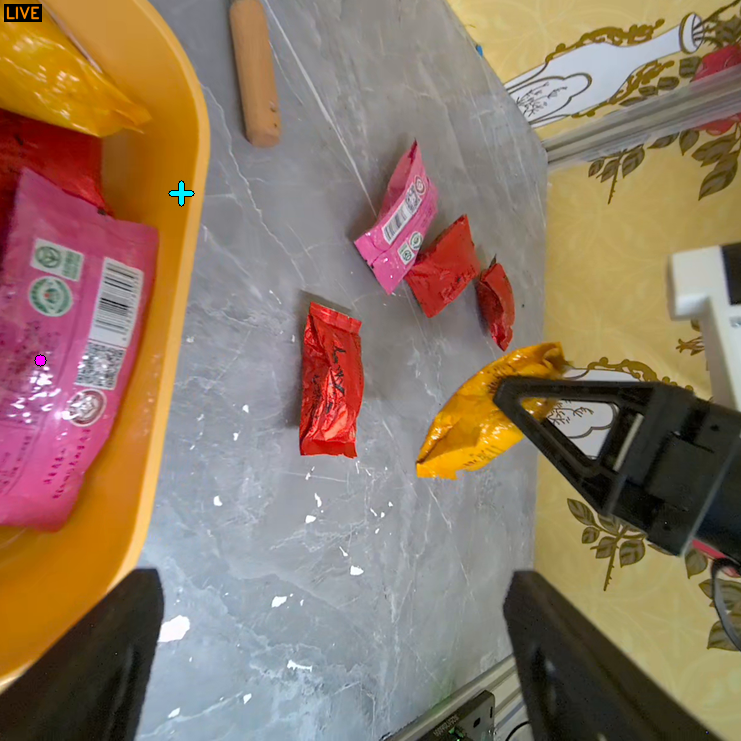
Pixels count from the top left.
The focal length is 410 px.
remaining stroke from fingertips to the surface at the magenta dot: 7.3 centimetres
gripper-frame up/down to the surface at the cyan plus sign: up: 6.7 centimetres
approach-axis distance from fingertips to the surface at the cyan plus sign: 13.5 centimetres
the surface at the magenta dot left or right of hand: left
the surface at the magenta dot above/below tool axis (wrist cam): up: 1.9 centimetres
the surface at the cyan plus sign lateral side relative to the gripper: left
